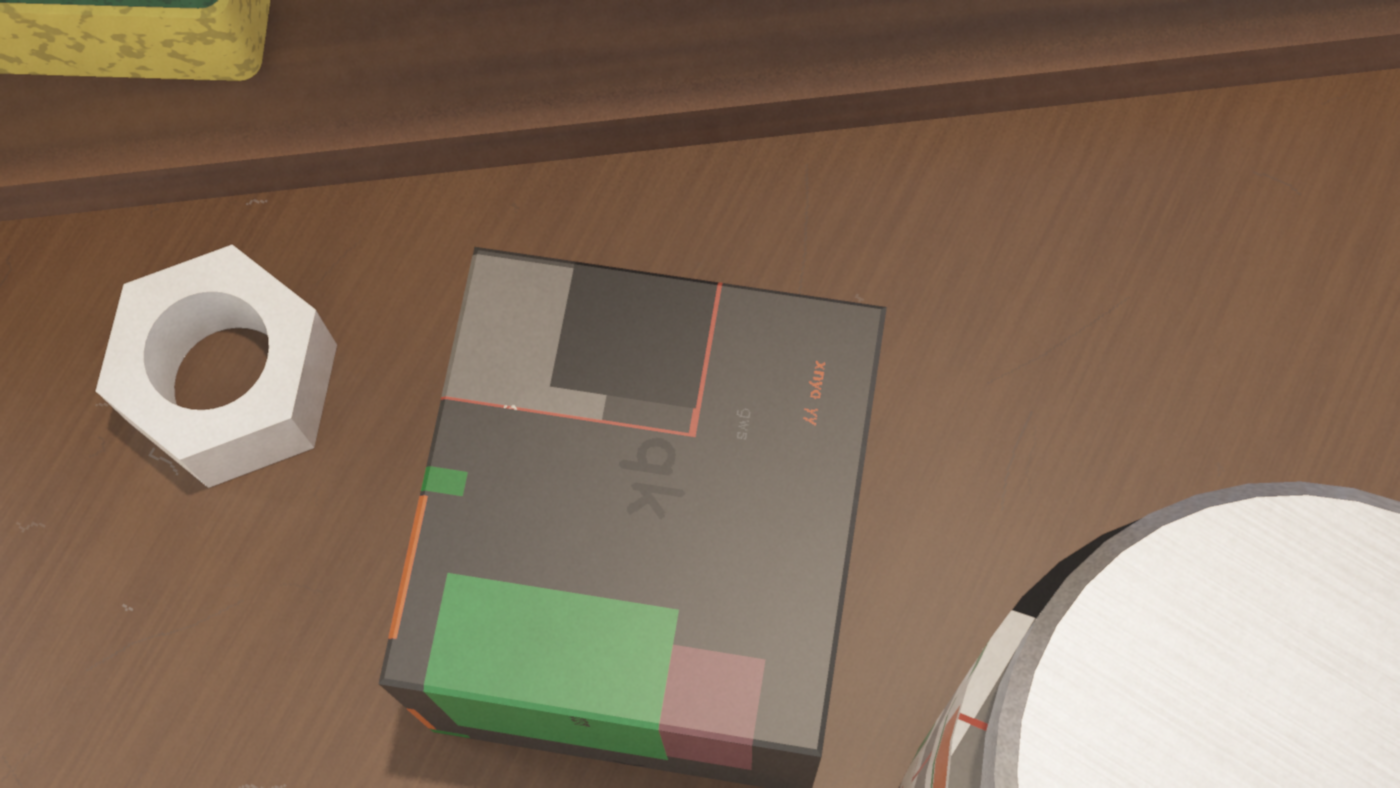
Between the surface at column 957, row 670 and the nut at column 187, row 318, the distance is 139 mm.
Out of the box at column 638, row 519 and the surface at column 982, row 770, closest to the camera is the surface at column 982, row 770.
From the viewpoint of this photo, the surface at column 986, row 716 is 198 mm away.
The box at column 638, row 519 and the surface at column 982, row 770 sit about 79 mm from each other.
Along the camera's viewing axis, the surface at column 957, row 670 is 299 mm out.
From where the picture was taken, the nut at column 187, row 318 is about 310 mm away.
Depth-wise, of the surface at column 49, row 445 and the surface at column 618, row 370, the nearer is the surface at column 618, row 370.
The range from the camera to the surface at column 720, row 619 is 253 mm.
